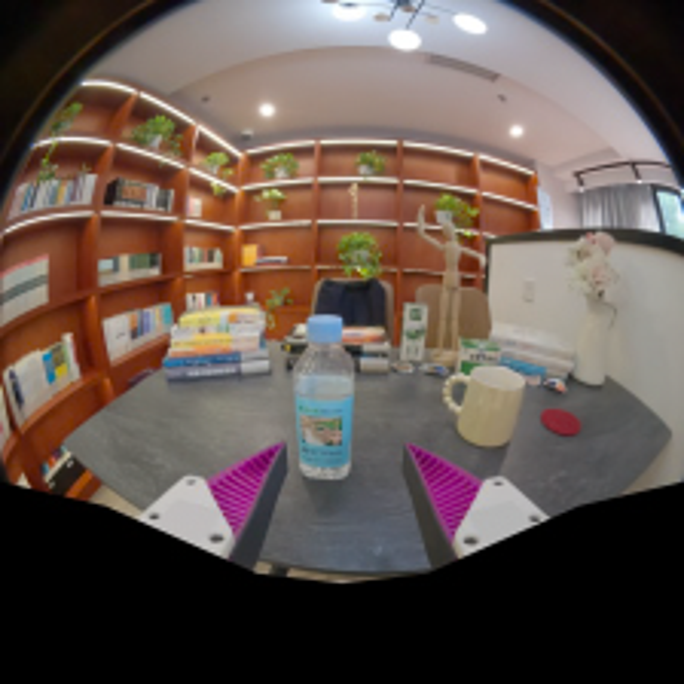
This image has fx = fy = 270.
<question>In the camera image, which way should you move to go from the bottle at (325, 377) toward the red lid, left or right?
[1] left
[2] right</question>
<answer>2</answer>
<question>Suppose the bottle at (325, 377) is to be moved into the red lid's column of the photo. Is the needed shift toward the right?
[1] yes
[2] no</question>
<answer>1</answer>
